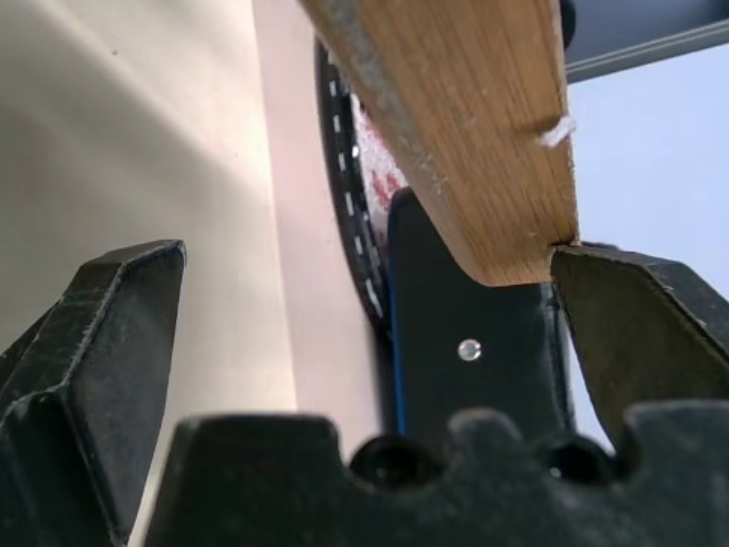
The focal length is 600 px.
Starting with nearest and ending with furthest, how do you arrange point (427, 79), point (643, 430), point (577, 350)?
point (643, 430) < point (427, 79) < point (577, 350)

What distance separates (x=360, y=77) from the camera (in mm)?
77

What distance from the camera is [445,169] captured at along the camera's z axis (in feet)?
0.30

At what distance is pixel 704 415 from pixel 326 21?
0.06 metres

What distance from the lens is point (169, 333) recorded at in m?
0.10

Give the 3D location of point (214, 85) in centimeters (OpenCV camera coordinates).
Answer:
(-5.4, -6.8, 20.9)

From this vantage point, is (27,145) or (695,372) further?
(27,145)

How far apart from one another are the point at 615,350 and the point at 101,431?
70mm

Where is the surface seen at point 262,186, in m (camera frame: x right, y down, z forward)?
(-0.040, -0.035, 0.232)

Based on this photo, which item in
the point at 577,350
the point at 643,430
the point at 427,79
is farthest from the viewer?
the point at 577,350

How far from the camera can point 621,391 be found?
8.7cm

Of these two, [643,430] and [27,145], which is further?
[27,145]

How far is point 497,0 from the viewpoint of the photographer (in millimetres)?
66

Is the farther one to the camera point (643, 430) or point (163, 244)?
point (163, 244)

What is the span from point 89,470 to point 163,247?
40 millimetres

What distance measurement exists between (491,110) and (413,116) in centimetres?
1.0

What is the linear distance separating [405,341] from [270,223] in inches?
5.00

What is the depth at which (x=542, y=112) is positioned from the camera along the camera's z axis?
81mm

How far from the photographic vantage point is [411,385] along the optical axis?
323mm

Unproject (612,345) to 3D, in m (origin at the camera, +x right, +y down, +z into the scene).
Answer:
(0.036, 0.010, 0.089)

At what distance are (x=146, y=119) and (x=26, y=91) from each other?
0.04 m

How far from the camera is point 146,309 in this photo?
8.2 cm

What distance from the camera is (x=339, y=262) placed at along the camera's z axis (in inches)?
12.37
